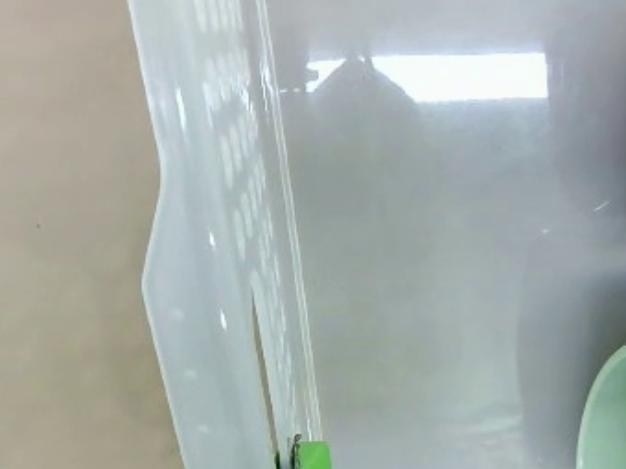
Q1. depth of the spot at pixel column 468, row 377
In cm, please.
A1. 19.9

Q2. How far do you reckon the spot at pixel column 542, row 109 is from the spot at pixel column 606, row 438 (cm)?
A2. 10.5

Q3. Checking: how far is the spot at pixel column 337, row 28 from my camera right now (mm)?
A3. 163

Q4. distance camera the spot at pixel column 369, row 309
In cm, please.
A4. 19.1

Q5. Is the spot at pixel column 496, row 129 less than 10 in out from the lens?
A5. Yes.

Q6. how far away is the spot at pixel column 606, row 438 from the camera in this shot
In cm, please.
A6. 19.4

